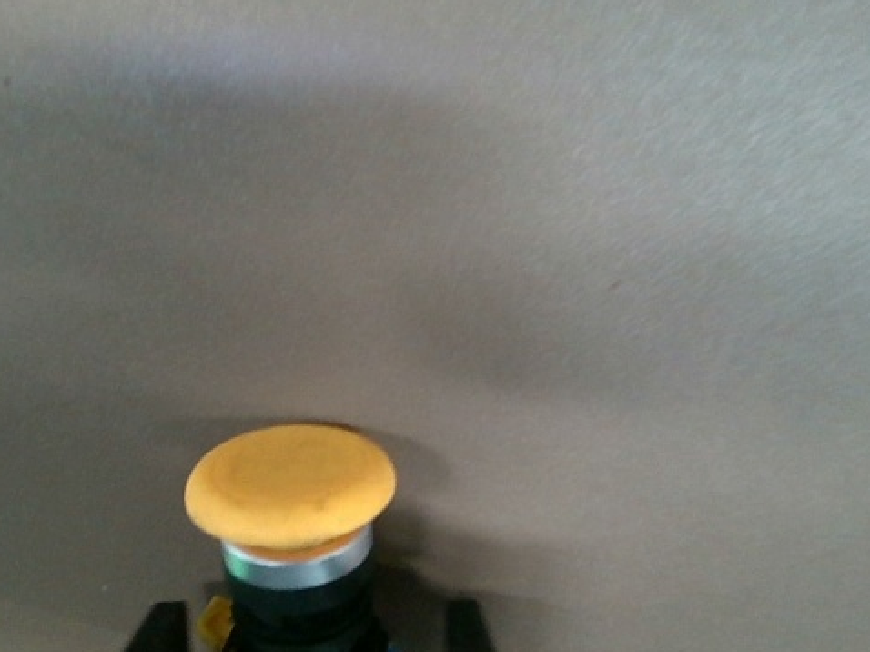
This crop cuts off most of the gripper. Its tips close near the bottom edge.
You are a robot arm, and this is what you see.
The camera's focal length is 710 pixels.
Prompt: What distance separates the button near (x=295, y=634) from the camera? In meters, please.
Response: 0.128 m

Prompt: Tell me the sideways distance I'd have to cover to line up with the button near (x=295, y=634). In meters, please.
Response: left: 0.002 m

